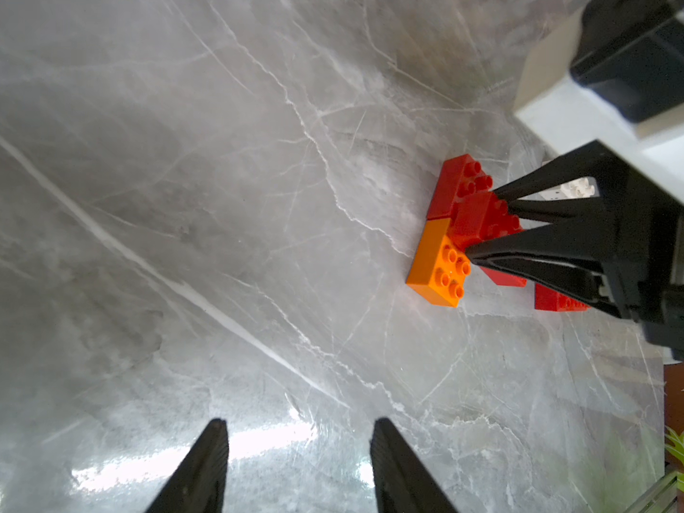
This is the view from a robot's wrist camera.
[request] Between the point at (417,145) and the point at (244,401), how far is it (centimeters)? Answer in JSON.
[reply] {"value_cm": 19.3}
[request] depth of the point at (153,25)
Give it in centimeters. Answer in JSON.
[reply] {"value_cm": 13.4}
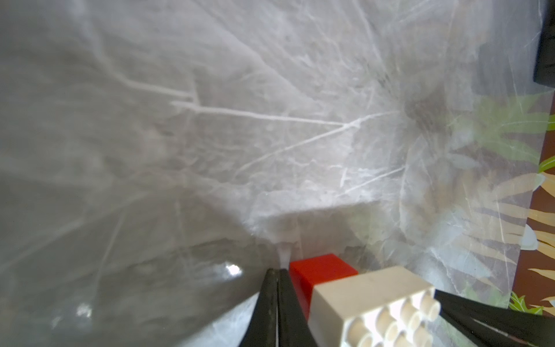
[request] Between the point at (360,278) and the point at (361,57), how far is it (centimeters)? Answer in JSON.
[reply] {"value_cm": 11.1}
[request] depth of the point at (360,278)
Give it in centimeters. Answer in JSON.
[reply] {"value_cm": 9.7}
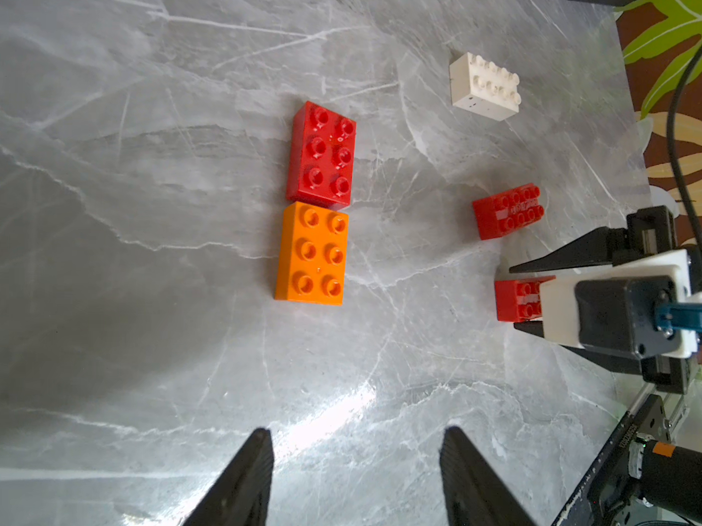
[request] Between the point at (210,0) and the point at (643,240), how far is it (centimeters)? Answer in JSON.
[reply] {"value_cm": 28.2}
[request] depth of the point at (67,496)
Give it in centimeters. Answer in JSON.
[reply] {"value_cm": 13.2}
